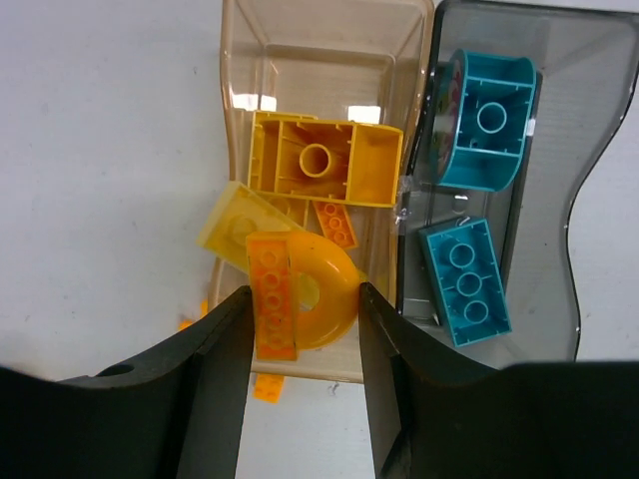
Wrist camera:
<question>Kindly provide the distance between the grey bin @ [589, 150] and the amber bin @ [232, 60].
a. 203 mm
b. 111 mm
c. 60 mm
d. 371 mm</question>
<answer>a</answer>
<question>Determine whether the orange half-round lego @ [275, 299] is located at a distance greater than 200 mm from the camera.
a. No
b. Yes</question>
<answer>a</answer>
<question>What's the camera depth reading for the grey bin @ [589, 150]?
a. 1348 mm
b. 732 mm
c. 216 mm
d. 398 mm</question>
<answer>c</answer>
